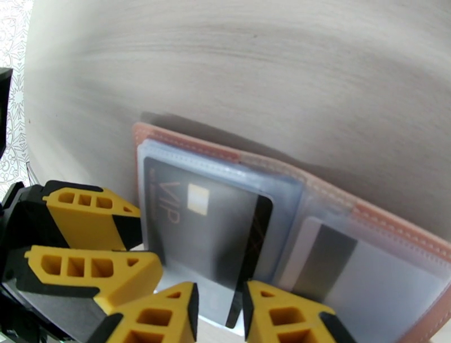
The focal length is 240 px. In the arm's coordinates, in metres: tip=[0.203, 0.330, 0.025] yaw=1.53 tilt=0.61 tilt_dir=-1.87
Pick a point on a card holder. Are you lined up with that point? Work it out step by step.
Card holder: at (394, 223)
Spot straight below the gripper: (233, 288)
Error right in the image ≈ 0.054 m
Error up in the image ≈ 0.041 m
Image right, in the arm's axes = (cos(yaw), sin(yaw)) = (cos(1.53), sin(1.53)) = (0.041, 0.999)
Image up, in the arm's axes = (-sin(yaw), cos(yaw)) = (-0.999, 0.041)
Move = error right × image right + error up × image up = 0.054 × (0.041, 0.999) + 0.041 × (-0.999, 0.041) = (-0.039, 0.056) m
Goal = tip + move = (0.203, 0.330) + (-0.039, 0.056) = (0.164, 0.386) m
Distance to move = √((-0.039)² + 0.056²) = 0.068 m
Lined up (within 0.02 m)? 0.068 ≥ 0.02, so no
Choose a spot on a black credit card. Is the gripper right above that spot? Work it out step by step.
Black credit card: at (197, 226)
Spot straight below the gripper: (233, 288)
Error right in the image ≈ -0.016 m
Error up in the image ≈ 0.026 m
Image right, in the arm's axes = (cos(yaw), sin(yaw)) = (cos(1.53), sin(1.53)) = (0.041, 0.999)
Image up, in the arm's axes = (-sin(yaw), cos(yaw)) = (-0.999, 0.041)
Move = error right × image right + error up × image up = -0.016 × (0.041, 0.999) + 0.026 × (-0.999, 0.041) = (-0.027, -0.015) m
Goal = tip + move = (0.203, 0.330) + (-0.027, -0.015) = (0.176, 0.315) m
Distance to move = √((-0.027)² + (-0.015)²) = 0.031 m
Lined up (within 0.02 m)? 0.031 ≥ 0.02, so no
